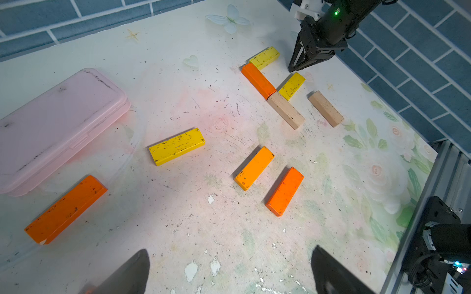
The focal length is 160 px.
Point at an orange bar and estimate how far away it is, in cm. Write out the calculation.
Pixel: (251, 71)
Opposite edges: (245, 65), (271, 94)
Apparent span = sqrt((271 - 245)^2 + (94 - 65)^2) = 39 px
True span ≈ 8.6 cm
Depth = focal length * true span / apparent span = 160 * 8.6 / 39 = 35.3 cm
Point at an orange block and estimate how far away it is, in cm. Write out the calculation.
Pixel: (53, 222)
Opposite edges: (58, 200), (74, 220)
Apparent span = sqrt((74 - 58)^2 + (220 - 200)^2) = 26 px
True span ≈ 3.3 cm
Depth = focal length * true span / apparent span = 160 * 3.3 / 26 = 20.3 cm
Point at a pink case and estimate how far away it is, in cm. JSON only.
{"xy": [49, 129], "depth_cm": 23.1}
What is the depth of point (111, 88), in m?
0.270
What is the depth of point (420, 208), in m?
0.367
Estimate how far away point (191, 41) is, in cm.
38.0
